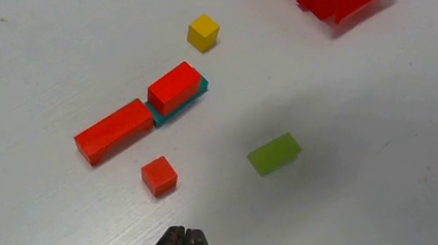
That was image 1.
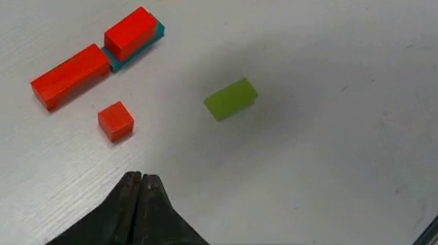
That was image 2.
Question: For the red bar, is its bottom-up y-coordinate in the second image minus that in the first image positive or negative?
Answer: Positive.

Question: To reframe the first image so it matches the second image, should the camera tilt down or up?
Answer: Down.

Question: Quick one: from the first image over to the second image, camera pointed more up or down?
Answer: Down.

